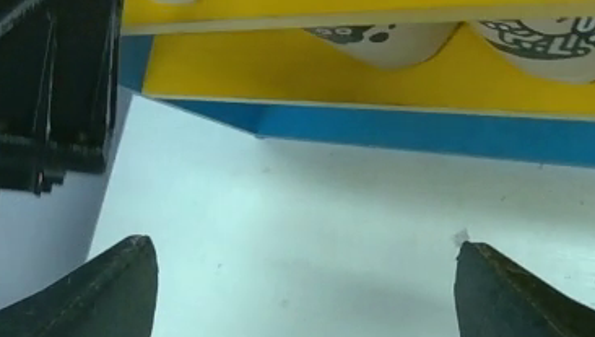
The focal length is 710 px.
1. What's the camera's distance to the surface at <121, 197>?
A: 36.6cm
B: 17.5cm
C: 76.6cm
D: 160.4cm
C: 76.6cm
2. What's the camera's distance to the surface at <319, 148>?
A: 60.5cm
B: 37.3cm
A: 60.5cm
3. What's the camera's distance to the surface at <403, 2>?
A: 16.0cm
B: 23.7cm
B: 23.7cm
